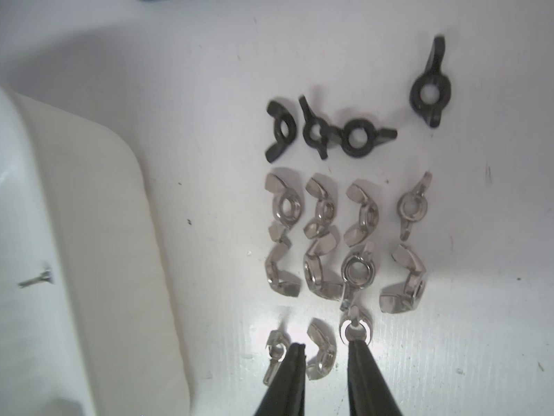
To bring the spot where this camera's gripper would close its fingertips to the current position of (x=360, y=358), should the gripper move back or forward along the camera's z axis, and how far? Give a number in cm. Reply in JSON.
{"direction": "back", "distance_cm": 1.9}

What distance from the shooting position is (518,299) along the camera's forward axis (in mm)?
111

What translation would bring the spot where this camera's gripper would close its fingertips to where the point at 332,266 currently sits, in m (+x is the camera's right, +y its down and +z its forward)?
(0.019, -0.020, 0.044)

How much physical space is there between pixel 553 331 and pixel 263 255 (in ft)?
0.53

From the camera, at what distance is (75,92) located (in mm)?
181

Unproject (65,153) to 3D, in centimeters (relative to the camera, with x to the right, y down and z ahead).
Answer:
(-10.0, -2.4, 12.2)

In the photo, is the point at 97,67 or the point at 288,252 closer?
the point at 288,252

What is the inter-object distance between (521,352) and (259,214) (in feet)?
0.53

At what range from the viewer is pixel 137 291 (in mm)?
145

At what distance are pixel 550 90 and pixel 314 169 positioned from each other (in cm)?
12.2

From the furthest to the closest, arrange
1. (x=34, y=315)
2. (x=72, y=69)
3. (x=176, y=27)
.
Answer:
(x=34, y=315) > (x=72, y=69) > (x=176, y=27)

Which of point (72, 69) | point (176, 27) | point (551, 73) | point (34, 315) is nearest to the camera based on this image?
point (551, 73)

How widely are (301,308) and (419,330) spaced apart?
6.9cm

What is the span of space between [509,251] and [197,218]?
182mm

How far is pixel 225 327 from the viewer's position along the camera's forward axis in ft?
0.52

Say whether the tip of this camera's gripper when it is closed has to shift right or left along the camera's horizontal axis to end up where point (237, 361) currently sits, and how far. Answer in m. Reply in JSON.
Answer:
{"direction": "left", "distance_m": 0.041}

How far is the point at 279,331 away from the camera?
149mm

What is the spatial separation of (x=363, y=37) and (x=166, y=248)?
0.566 ft

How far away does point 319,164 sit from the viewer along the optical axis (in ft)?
0.45

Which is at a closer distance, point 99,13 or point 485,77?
point 485,77

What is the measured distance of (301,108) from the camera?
0.450 feet

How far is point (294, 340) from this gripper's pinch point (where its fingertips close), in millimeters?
60

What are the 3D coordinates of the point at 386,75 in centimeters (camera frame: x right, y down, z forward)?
(6.0, -6.8, 12.3)

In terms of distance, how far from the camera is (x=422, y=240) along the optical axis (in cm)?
12.3

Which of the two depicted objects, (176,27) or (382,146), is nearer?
(382,146)

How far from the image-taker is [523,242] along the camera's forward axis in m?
0.11

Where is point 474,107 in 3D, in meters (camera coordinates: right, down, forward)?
(0.103, -0.049, 0.112)
